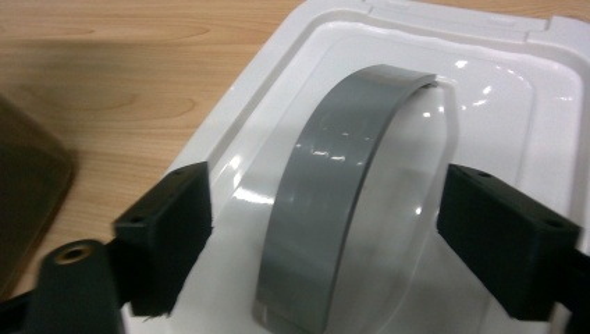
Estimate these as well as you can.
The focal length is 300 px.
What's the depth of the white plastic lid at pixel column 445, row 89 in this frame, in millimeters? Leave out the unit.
149

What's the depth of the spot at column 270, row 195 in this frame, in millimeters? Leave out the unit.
137

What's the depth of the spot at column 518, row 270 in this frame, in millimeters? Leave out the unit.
64

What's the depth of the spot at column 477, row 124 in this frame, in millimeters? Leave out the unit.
137

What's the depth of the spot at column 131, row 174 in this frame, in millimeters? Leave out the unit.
156

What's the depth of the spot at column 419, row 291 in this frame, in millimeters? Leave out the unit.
109

